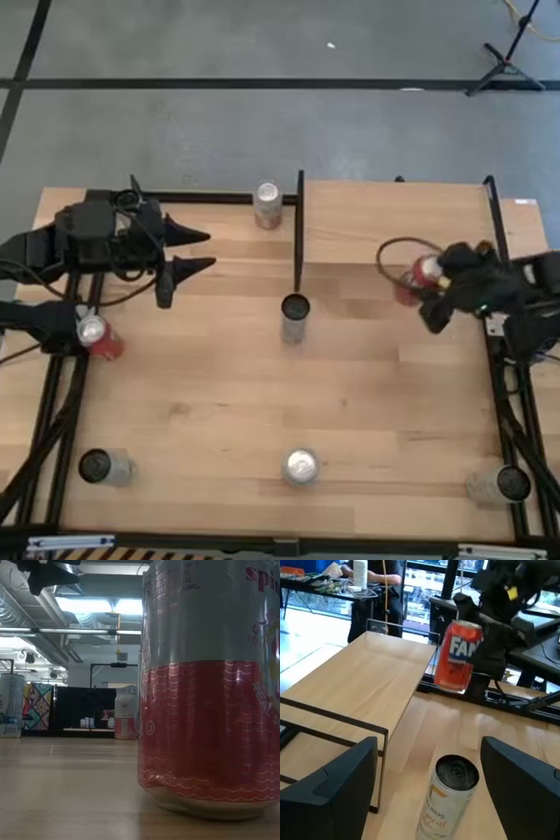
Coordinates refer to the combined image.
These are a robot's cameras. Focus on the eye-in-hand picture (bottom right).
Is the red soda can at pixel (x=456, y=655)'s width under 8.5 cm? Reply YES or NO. YES.
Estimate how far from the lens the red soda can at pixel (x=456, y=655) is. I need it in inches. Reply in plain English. From the lens, the red soda can at pixel (x=456, y=655) is about 17.2 in away.
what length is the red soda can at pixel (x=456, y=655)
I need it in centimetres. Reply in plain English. The longest visible dimension of the red soda can at pixel (x=456, y=655) is 12.5 cm.
